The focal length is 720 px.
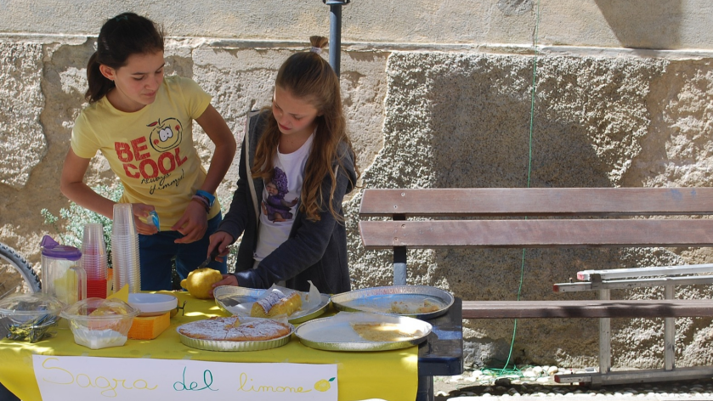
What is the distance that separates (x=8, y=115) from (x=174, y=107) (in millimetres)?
1744

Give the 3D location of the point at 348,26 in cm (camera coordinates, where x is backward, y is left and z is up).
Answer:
(-400, 4, 96)

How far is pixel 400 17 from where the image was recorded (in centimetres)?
400

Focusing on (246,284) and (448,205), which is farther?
(448,205)

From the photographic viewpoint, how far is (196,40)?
3.96 meters

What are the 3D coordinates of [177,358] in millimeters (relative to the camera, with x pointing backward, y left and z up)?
(-1658, 419, -371)

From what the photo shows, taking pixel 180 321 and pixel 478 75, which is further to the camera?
pixel 478 75

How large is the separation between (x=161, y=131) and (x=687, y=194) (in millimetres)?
2484

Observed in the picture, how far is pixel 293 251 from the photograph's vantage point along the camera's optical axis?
7.57 feet

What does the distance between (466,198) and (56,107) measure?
2.28 m

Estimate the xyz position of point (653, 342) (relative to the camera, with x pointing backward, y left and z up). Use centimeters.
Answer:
(-405, -165, -79)

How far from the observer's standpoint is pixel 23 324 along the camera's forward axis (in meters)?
1.75

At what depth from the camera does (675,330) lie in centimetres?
399

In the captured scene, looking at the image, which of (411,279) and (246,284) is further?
(411,279)

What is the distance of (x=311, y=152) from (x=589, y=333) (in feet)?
7.66

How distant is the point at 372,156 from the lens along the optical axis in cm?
398

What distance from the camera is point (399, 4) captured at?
401 cm

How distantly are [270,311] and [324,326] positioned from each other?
6.7 inches

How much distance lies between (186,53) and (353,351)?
2707mm

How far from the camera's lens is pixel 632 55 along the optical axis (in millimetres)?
3991

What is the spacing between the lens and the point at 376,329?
5.97 feet
